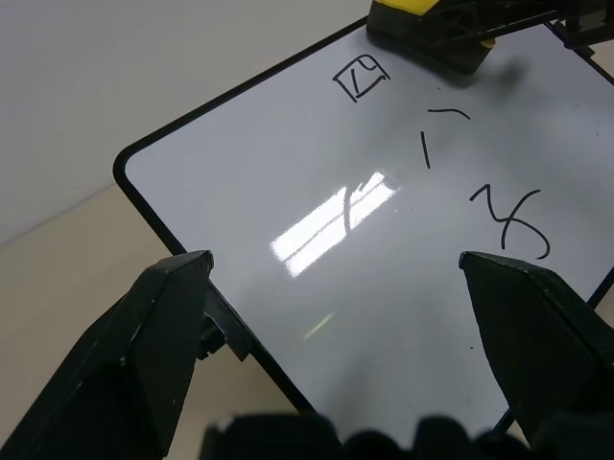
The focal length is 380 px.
Query: How broad is the drawing at (359,77) in m? Digits only.
Result: 0.020
Query: What's the distance from my viewpoint to the drawing at (359,77) in m? Digits only.
Result: 0.208
